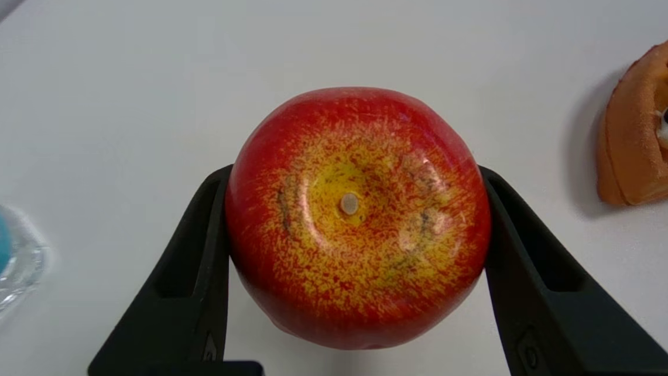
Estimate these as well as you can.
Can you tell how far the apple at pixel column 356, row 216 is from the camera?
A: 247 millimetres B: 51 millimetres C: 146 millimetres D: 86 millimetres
D: 86 millimetres
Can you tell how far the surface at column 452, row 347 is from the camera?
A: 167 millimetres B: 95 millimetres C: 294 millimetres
A: 167 millimetres
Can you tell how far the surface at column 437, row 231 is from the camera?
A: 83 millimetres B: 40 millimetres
A: 83 millimetres
